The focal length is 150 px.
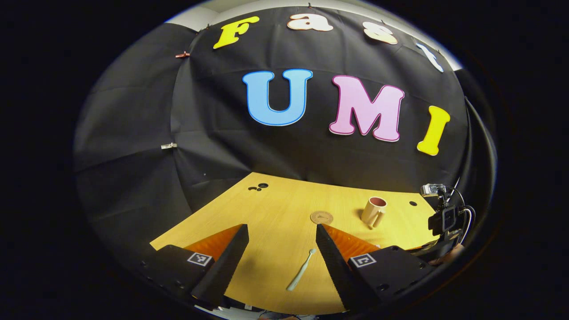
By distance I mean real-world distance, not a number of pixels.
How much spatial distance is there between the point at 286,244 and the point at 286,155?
1.621 feet

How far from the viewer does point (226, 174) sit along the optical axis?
792 mm

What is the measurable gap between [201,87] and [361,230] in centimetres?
113.6

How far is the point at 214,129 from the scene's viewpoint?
27.65 inches

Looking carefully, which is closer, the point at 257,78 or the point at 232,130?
the point at 257,78

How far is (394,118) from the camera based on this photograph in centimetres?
49.9

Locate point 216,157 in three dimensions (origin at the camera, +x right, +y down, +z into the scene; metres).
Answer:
(-0.388, -0.040, 0.739)

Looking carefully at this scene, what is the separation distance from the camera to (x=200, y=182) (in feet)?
2.389

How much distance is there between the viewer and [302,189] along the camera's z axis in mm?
726

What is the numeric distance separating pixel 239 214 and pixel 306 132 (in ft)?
1.652

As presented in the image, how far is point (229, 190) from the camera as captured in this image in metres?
0.638

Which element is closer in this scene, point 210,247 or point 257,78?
point 210,247

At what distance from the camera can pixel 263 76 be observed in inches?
22.35

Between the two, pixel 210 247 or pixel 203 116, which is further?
pixel 203 116

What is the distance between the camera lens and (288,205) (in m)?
0.577

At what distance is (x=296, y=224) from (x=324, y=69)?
2.464ft

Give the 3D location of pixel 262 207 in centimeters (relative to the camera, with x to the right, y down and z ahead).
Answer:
(-9.2, 20.0, 54.6)

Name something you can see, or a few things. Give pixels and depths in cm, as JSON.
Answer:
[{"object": "pale green toothbrush", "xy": [302, 270], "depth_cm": 26.9}, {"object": "wooden desktop", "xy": [275, 214], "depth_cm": 51.5}, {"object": "cup", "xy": [374, 212], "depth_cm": 42.8}]
